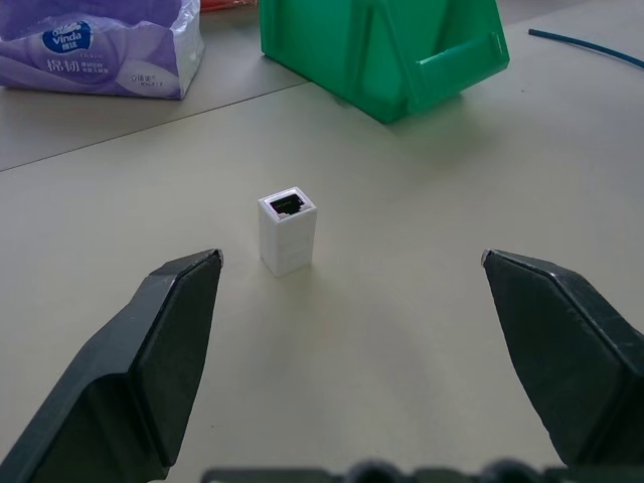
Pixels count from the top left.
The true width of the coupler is twenty-five millimetres.
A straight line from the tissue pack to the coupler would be one hundred eighty-seven millimetres long.
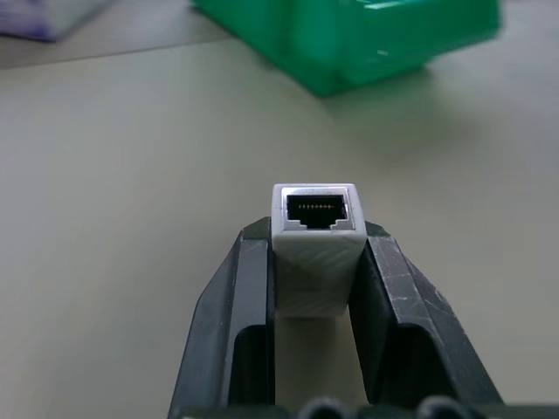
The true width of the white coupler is nineteen millimetres.
